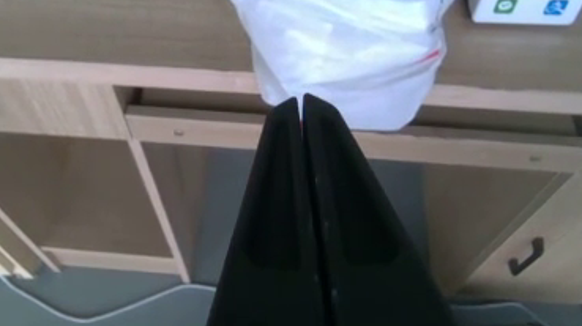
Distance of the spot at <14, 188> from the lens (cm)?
79.6 centimeters
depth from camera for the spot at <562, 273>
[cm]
83.9 centimeters
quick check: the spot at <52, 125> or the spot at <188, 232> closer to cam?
The spot at <52, 125>
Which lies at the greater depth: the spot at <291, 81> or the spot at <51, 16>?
The spot at <51, 16>
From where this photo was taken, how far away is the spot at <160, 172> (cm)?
68.1 centimeters
